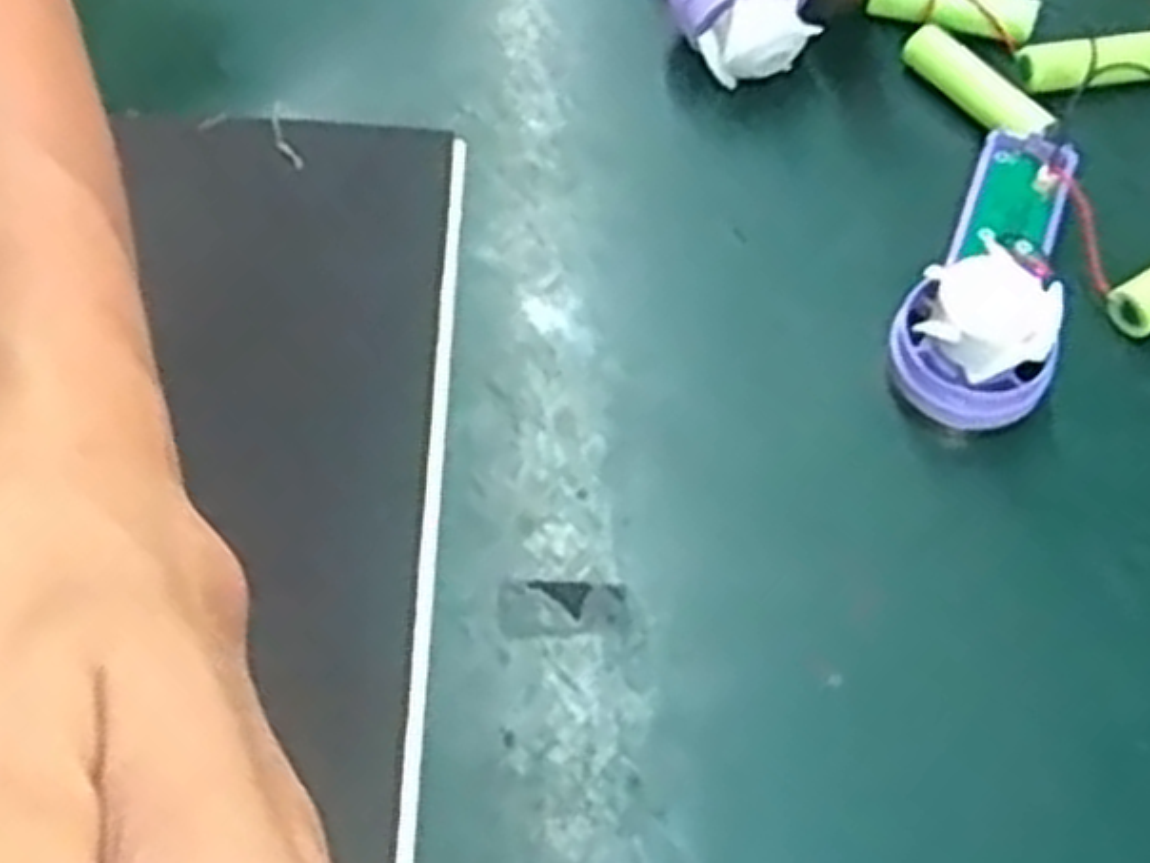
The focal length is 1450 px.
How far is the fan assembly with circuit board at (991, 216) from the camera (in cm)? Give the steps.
Edges: (999, 130), (963, 433)
Real span ~ 8.0 cm
Apparent span = sqrt((999 - 963)**2 + (433 - 130)**2) = 305 px
Distance = focal length * real span / apparent span = 1450 * 8.0 / 305 = 38.0 cm
